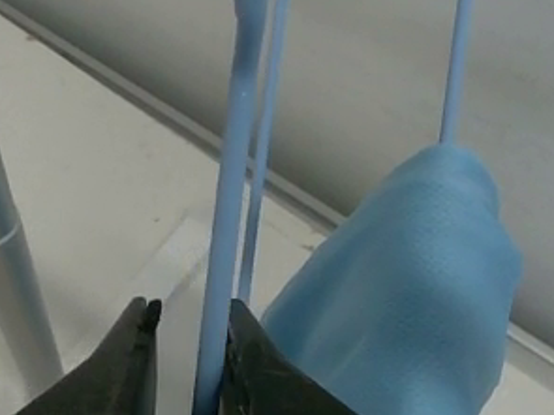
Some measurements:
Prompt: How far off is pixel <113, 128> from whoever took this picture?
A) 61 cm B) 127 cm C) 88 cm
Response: A)

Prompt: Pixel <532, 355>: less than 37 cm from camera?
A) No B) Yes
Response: A)

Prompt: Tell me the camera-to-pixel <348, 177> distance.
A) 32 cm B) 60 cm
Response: B)

